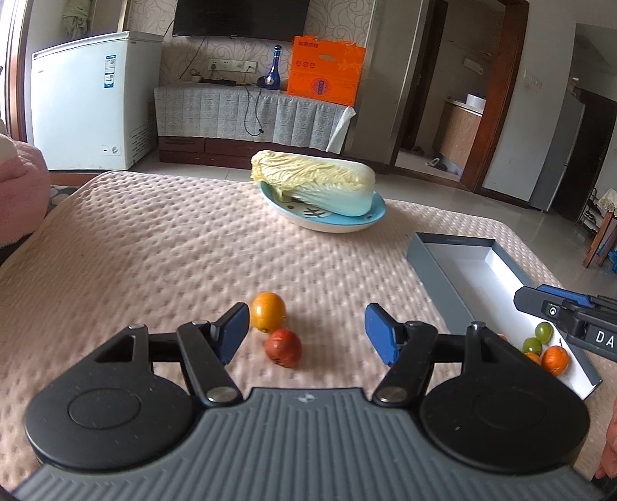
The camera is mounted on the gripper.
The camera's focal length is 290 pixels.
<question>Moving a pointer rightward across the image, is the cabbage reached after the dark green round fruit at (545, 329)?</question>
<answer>no</answer>
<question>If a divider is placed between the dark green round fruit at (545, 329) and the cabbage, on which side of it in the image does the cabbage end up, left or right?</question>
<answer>left</answer>
